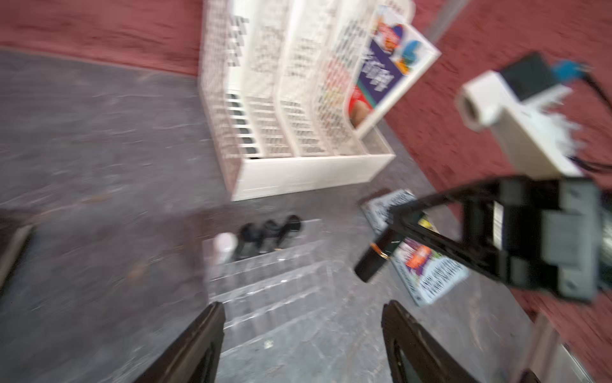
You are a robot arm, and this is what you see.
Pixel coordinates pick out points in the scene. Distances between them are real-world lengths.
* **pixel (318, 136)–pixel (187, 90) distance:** 28.3cm
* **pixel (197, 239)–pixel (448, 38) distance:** 82.0cm
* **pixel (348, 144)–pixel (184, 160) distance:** 30.2cm
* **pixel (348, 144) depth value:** 44.4cm
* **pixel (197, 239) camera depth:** 28.2cm
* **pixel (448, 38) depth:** 63.1cm
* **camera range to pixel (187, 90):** 41.6cm
